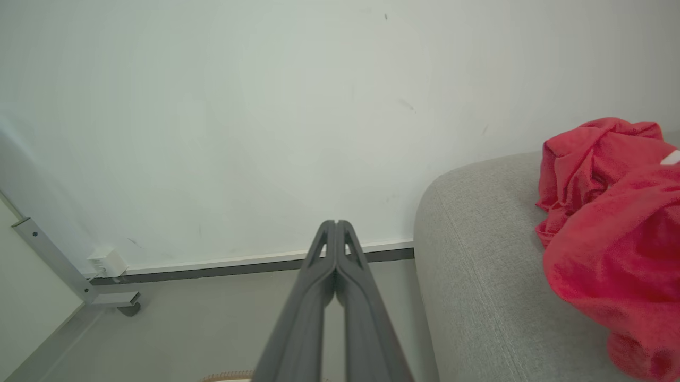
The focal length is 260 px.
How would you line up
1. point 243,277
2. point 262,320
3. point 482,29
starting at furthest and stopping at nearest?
point 243,277 → point 262,320 → point 482,29

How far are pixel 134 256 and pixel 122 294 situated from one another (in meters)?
0.15

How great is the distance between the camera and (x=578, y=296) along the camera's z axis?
0.484 feet

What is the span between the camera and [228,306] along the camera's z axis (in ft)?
2.46

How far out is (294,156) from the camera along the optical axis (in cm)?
61.9

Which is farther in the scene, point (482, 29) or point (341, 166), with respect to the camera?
point (341, 166)

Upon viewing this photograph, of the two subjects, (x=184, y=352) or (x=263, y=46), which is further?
(x=184, y=352)

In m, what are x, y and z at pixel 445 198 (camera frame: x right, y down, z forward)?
(0.167, -0.021, 0.399)

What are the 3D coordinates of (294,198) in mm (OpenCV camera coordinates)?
(-116, -35, 683)

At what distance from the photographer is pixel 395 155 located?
593 millimetres

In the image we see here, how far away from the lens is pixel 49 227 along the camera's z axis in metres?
0.84

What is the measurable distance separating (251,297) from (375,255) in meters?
0.39

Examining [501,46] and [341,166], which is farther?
[341,166]

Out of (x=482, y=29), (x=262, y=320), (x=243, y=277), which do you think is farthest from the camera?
(x=243, y=277)

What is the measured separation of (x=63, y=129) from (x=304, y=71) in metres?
0.66

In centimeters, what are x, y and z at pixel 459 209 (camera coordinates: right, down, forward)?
(17.0, -0.3, 36.1)

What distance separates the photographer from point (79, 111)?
0.61 m

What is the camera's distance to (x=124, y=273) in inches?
34.94

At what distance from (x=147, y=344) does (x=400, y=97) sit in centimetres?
90.6

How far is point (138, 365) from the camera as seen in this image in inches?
25.33

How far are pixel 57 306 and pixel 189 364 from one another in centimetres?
46.0

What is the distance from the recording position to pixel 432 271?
1.189ft

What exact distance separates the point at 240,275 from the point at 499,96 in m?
0.86
